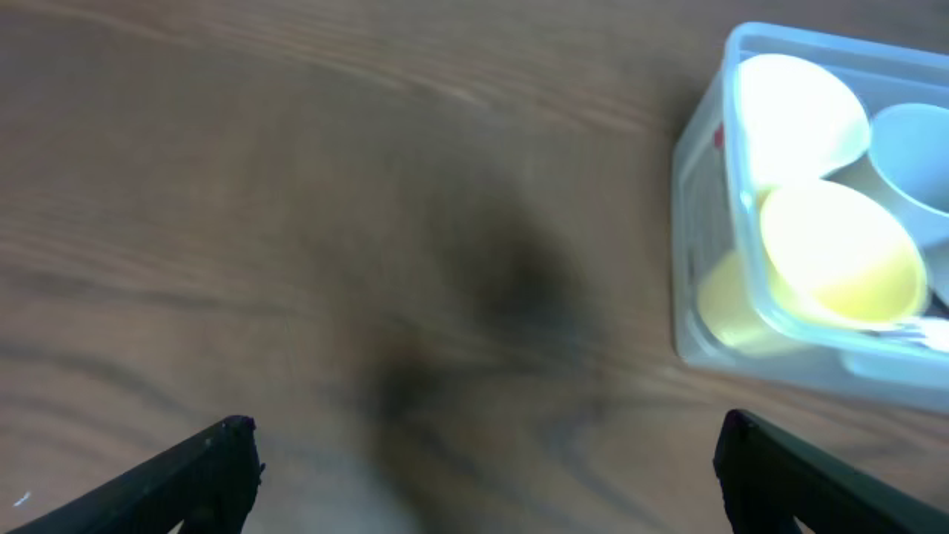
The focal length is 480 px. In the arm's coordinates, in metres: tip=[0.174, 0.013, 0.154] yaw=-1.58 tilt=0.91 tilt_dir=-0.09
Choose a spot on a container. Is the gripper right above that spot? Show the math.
Container: pixel (878, 365)
Going straight down, the gripper lands at: (440, 477)
Error right in the picture ≈ 0.176 m
Error up in the picture ≈ 0.040 m
Picture right, in the arm's axes = (cos(yaw), sin(yaw)) = (cos(-1.58), sin(-1.58)) = (-0.009, -1.000)
Picture up, in the arm's axes = (-sin(yaw), cos(yaw)) = (1.000, -0.009)
Move = error right × picture right + error up × picture up = 0.176 × (-0.009, -1.000) + 0.040 × (1.000, -0.009) = (0.038, -0.176) m
Goal = tip + move = (0.174, 0.013) + (0.038, -0.176) = (0.212, -0.163) m
Distance to move = √(0.038² + (-0.176)²) = 0.180 m
Lined up (within 0.02 m)? 0.180 ≥ 0.02, so no
